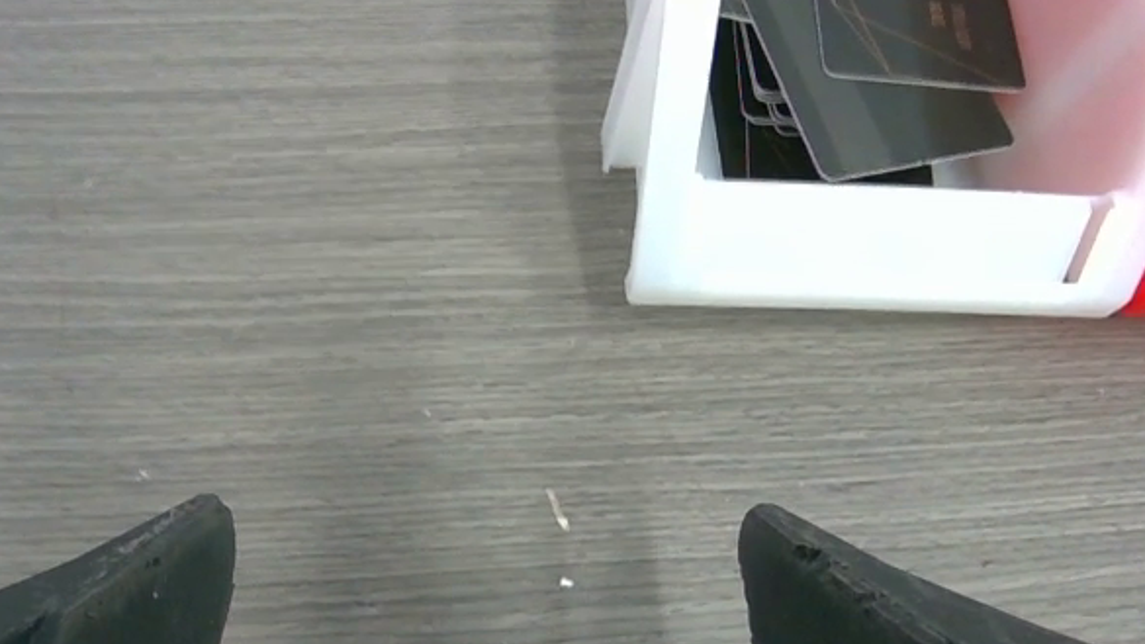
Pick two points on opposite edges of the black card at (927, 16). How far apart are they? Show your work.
Physical size ≈ 5.1 cm
Edges: (819, 16), (1010, 16)
Size in pixels = 1010 - 819 = 191 px
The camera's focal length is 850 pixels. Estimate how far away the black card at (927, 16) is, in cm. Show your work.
Depth = focal length × physical size / size in pixels = 850 × 5.1 / 191 = 22.7 cm
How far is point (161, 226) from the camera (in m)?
0.225
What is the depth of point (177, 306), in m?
0.218
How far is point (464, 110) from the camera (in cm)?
24.2
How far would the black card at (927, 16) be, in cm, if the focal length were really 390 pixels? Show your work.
Depth = focal length × physical size / size in pixels = 390 × 5.1 / 191 = 10.4 cm
